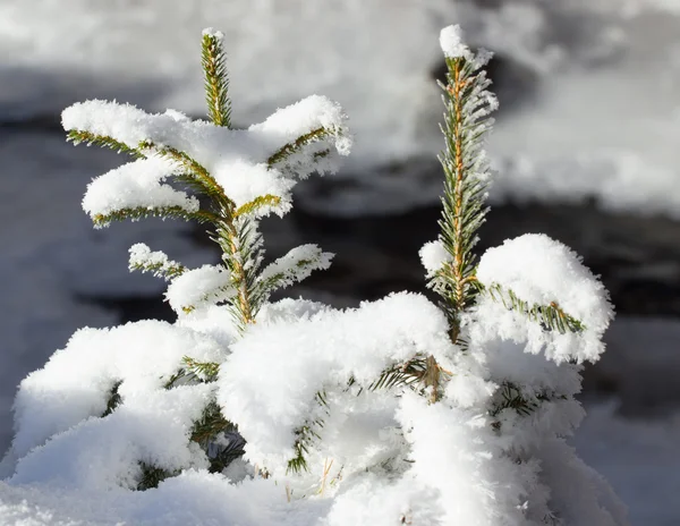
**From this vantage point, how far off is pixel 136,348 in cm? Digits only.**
59.6

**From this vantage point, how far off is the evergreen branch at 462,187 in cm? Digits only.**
42.3

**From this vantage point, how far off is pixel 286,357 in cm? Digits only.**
40.8

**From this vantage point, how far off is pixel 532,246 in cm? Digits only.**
40.5

